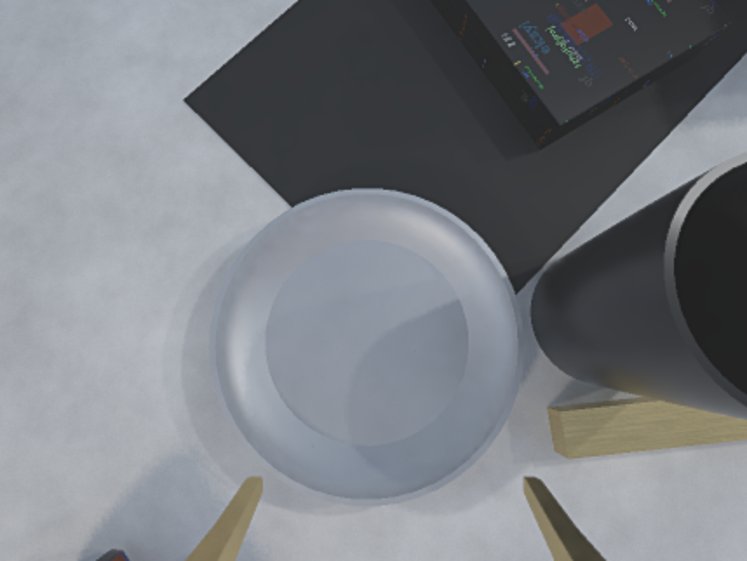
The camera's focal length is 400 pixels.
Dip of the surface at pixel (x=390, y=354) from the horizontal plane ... 0°
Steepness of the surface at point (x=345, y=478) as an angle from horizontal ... 41°
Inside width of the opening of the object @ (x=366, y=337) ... 17 cm
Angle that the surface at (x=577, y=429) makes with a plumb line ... 90°
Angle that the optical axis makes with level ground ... 80°
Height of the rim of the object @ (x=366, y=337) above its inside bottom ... 2 cm
